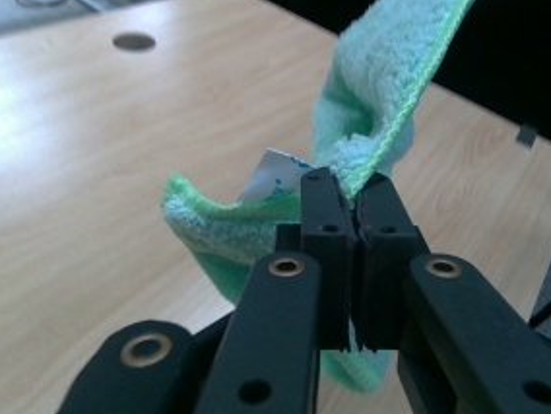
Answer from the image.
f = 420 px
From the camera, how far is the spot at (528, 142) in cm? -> The camera is 48.1 centimeters from the spot at (528, 142).
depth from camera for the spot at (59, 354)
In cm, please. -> Maybe 25.8 centimeters.
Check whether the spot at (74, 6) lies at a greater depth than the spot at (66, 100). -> Yes.
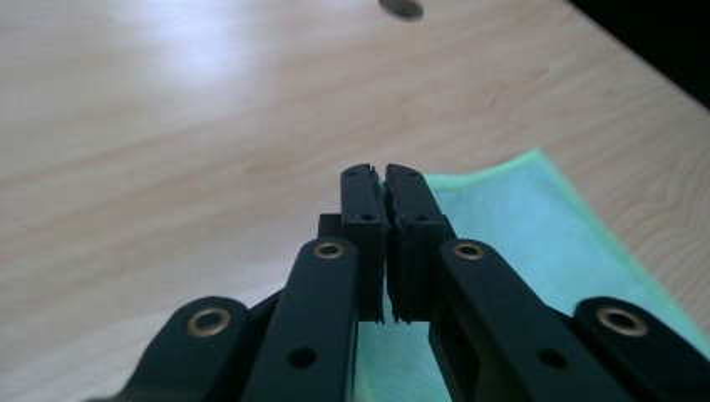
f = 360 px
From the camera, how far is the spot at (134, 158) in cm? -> The camera is 21.5 centimeters from the spot at (134, 158).
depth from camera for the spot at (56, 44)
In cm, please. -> Maybe 24.7 centimeters.
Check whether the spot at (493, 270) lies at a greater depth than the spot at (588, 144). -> No.
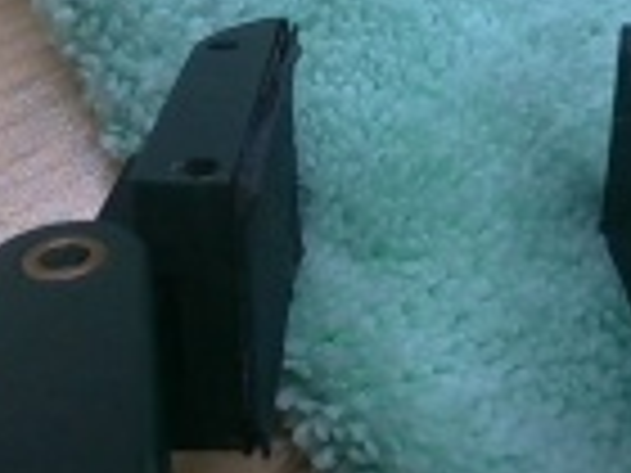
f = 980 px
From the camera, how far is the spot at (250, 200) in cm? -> The camera is 7.3 centimeters from the spot at (250, 200).
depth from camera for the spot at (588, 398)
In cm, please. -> Maybe 9.4 centimeters.
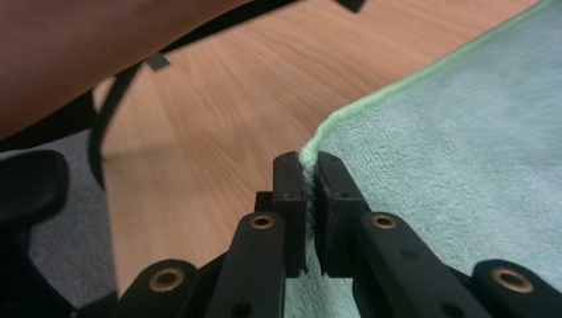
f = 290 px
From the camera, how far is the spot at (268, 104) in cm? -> The camera is 25.3 centimeters from the spot at (268, 104).
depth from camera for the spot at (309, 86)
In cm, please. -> Maybe 26.0 centimeters.
